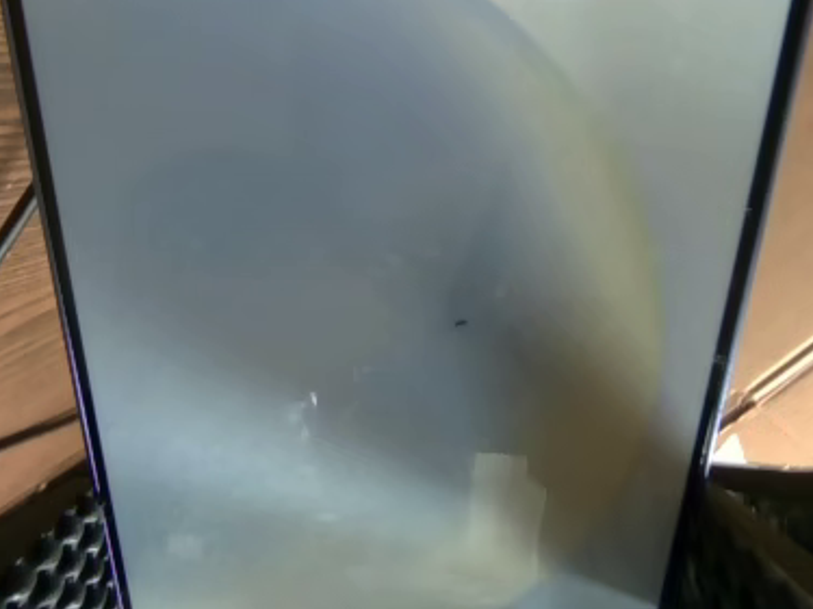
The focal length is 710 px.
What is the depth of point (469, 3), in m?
0.065
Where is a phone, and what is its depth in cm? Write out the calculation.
Position in the image: (406, 98)
Endpoints: (55, 270), (749, 270)
Span in the image = 749 - 55 = 694 px
Physical span ~ 7.4 cm
Distance from the camera = focal length * physical span / span in the image = 710 * 7.4 / 694 = 7.6 cm
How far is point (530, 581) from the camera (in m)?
0.090
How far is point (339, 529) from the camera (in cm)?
8.8
